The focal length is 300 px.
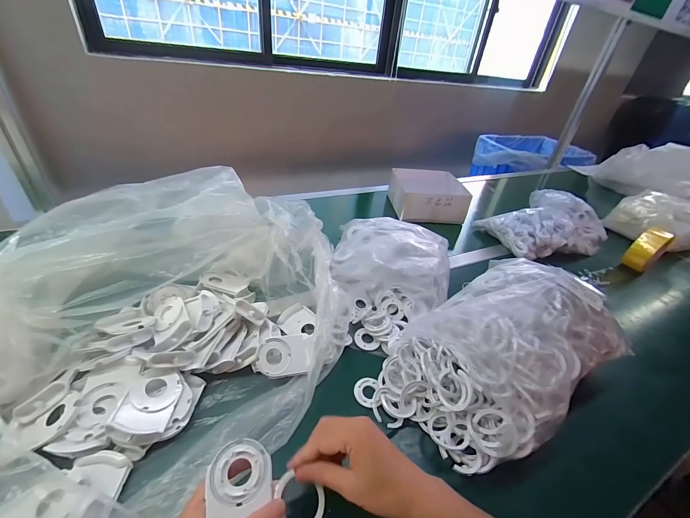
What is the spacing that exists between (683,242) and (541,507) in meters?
0.832

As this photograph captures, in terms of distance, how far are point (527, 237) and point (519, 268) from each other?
0.289 m

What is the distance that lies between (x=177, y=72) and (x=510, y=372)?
2.232 metres

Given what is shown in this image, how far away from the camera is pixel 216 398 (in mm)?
412

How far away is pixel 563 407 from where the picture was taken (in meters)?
0.370

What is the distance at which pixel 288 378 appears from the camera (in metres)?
0.437

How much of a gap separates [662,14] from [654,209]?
2.709 feet

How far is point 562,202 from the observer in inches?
34.53

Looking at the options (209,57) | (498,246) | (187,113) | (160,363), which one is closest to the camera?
(160,363)

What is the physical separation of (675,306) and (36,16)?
2.029m

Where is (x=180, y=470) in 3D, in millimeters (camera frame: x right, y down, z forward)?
(-184, 236, 337)

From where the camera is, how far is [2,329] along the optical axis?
343 mm

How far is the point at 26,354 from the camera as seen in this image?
35.7 cm

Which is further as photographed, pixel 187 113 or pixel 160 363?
pixel 187 113

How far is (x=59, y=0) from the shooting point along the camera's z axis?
1.033 metres

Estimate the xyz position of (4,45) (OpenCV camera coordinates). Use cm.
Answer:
(-115.3, -72.2, 102.2)

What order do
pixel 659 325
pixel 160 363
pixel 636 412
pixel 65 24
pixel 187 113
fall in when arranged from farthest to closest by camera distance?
pixel 187 113
pixel 65 24
pixel 659 325
pixel 636 412
pixel 160 363

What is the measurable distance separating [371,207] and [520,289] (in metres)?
2.099

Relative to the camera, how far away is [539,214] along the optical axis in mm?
830

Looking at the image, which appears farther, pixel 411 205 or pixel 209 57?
pixel 209 57

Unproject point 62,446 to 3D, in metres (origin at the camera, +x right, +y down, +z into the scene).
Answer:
(-0.303, 0.201, 0.324)

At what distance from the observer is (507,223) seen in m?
0.827

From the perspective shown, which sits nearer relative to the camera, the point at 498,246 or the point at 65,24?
the point at 498,246
